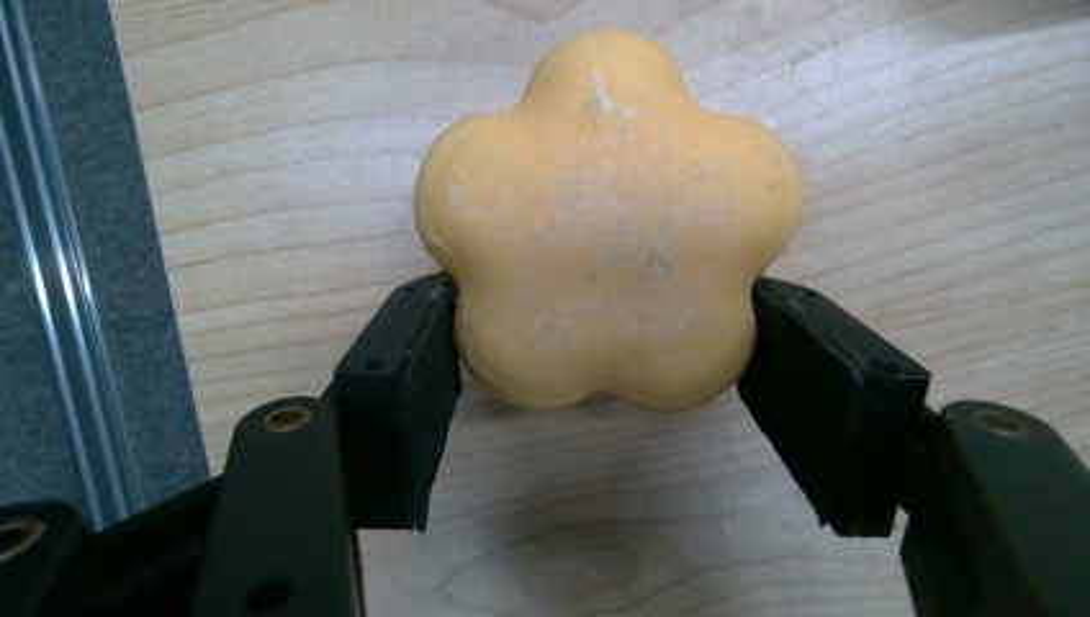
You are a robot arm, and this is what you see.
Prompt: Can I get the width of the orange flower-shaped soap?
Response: 0.054m

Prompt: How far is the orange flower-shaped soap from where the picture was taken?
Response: 0.076m

